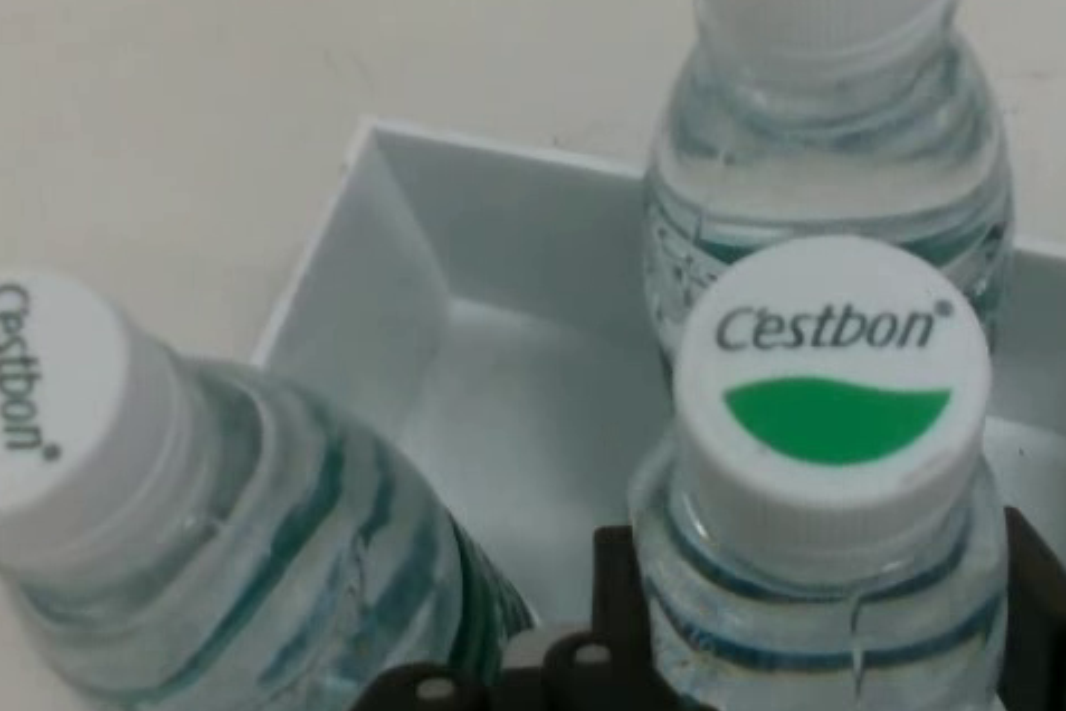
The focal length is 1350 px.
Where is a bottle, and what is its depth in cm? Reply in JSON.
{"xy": [217, 553], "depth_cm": 17.1}
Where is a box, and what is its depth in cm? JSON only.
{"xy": [461, 302], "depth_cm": 35.7}
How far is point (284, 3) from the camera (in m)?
0.415
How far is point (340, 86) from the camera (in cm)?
40.0
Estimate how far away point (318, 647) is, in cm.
18.9
